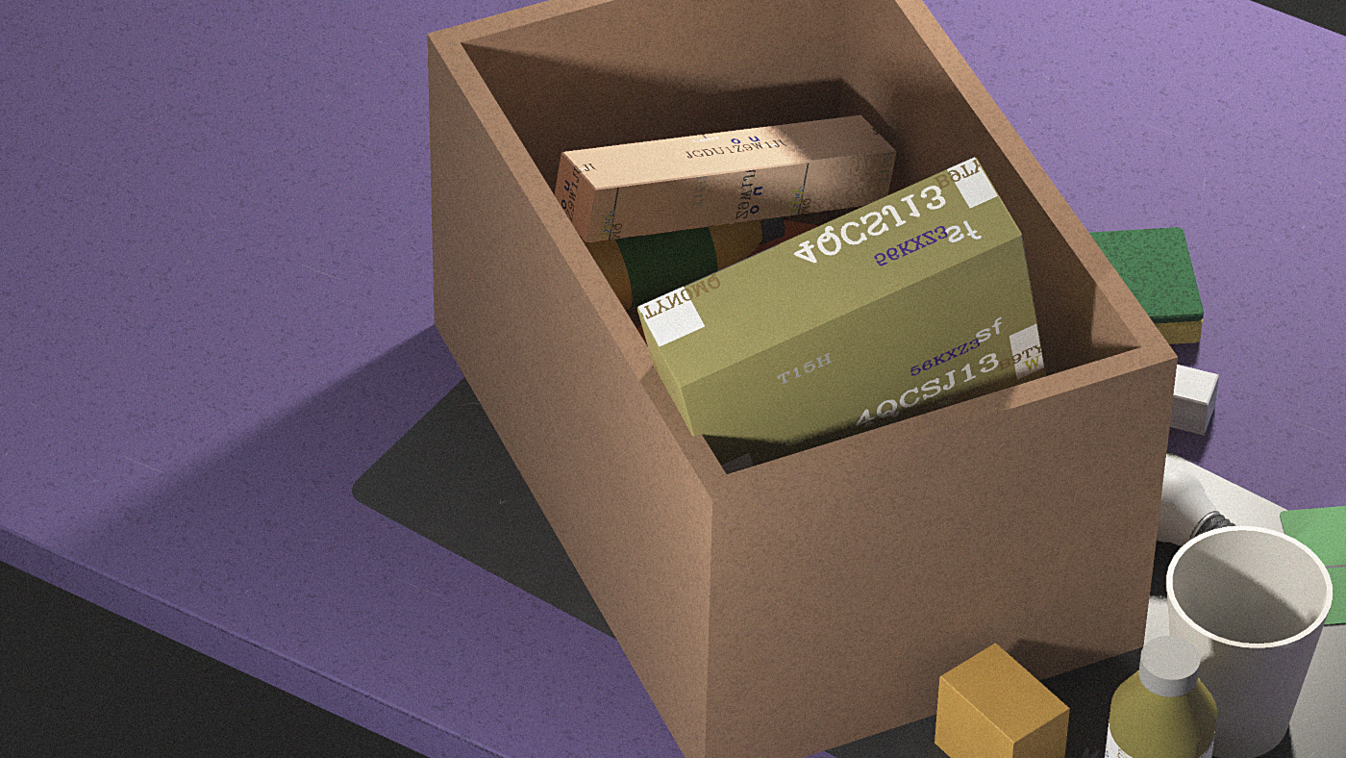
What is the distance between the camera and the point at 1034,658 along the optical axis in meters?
2.76

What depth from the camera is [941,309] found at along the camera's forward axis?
2.60m

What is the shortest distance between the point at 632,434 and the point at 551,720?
18.4 centimetres

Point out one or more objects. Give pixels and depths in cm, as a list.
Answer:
- bottle (1162, 706): 261.8 cm
- block (998, 711): 268.9 cm

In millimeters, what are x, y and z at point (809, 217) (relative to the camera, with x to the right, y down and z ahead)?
(79, -94, 3014)

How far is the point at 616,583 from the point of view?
2.76 meters

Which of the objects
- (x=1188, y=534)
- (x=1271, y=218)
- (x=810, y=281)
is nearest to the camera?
(x=810, y=281)

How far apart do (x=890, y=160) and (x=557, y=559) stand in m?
0.29

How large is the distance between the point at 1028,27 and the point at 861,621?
597 millimetres

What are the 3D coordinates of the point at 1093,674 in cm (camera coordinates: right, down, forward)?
(22.6, 15.9, 278.0)

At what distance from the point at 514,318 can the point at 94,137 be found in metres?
0.39

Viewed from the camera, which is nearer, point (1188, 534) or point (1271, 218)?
point (1188, 534)

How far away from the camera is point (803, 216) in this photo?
301.1 cm

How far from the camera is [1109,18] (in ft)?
10.37

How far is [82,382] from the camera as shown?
2.93 meters

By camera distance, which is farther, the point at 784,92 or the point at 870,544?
the point at 784,92

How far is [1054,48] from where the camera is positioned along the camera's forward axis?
3140 mm

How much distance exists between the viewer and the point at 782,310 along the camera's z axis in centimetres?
257.4
